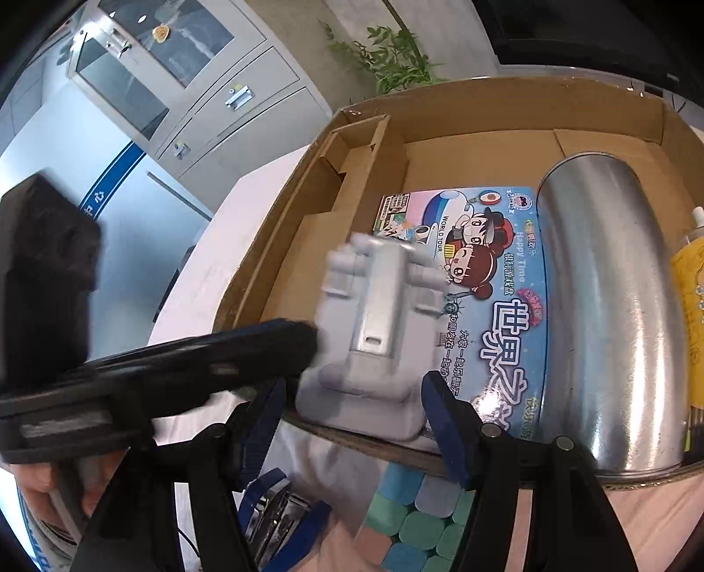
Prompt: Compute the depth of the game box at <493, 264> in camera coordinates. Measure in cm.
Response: 14.9cm

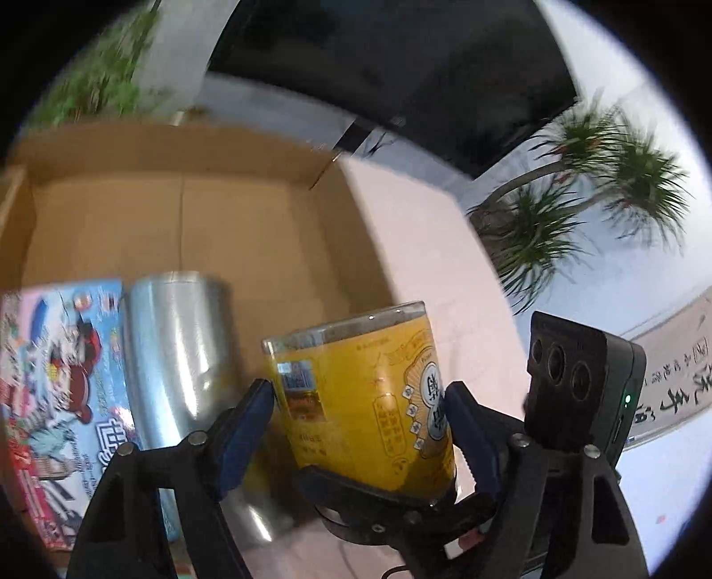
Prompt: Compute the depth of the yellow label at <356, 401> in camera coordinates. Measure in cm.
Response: 9.2cm

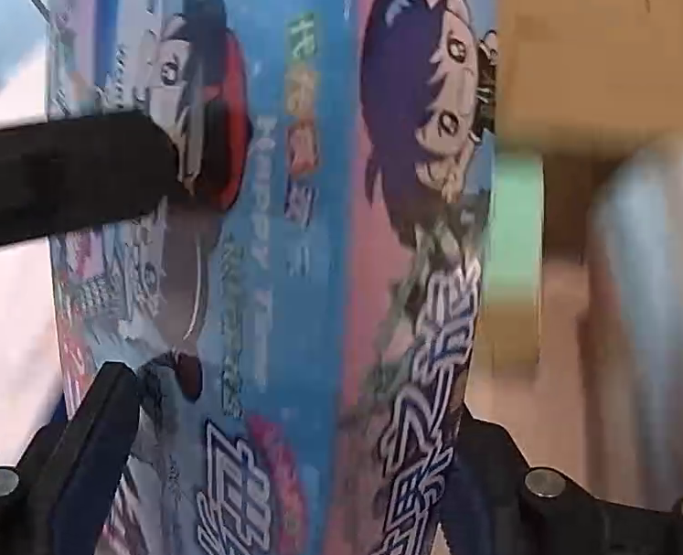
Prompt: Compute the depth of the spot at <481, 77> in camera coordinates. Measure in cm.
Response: 7.4cm

